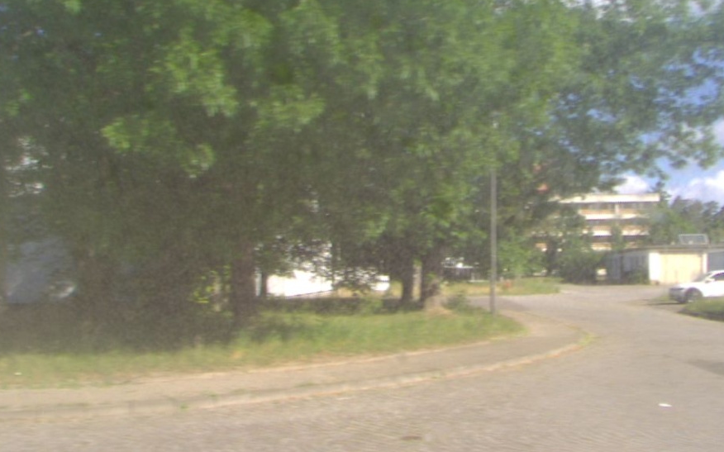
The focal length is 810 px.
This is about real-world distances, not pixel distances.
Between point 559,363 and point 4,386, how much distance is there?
9.31 metres

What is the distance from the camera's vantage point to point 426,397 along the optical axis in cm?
1052

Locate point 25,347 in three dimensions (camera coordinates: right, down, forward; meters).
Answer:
(-5.55, 1.93, 13.39)

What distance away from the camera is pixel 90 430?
830cm

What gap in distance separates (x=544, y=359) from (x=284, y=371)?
5416 millimetres

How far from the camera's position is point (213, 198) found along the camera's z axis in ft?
41.0

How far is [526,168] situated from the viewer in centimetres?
2342

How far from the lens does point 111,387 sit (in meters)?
10.9

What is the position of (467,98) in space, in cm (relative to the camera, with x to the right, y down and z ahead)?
(145, -168, 1127)

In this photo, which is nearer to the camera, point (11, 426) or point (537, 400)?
point (11, 426)

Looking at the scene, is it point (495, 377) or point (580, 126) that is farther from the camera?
point (580, 126)

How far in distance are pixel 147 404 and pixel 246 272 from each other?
5.47 m

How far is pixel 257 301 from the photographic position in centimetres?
1513

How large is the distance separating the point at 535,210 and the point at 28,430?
22.8 m

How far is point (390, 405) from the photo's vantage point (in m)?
9.76

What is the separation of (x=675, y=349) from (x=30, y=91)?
13.2 meters

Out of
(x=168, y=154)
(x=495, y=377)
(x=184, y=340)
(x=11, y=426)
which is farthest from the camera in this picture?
(x=184, y=340)

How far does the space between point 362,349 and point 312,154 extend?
4.18m

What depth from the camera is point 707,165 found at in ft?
77.9

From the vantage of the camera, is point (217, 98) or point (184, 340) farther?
point (184, 340)

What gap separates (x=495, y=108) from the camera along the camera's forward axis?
43.6 ft

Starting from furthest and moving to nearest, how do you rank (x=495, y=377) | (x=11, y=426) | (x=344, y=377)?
1. (x=495, y=377)
2. (x=344, y=377)
3. (x=11, y=426)

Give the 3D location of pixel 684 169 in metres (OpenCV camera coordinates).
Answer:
(9.87, -1.63, 24.77)
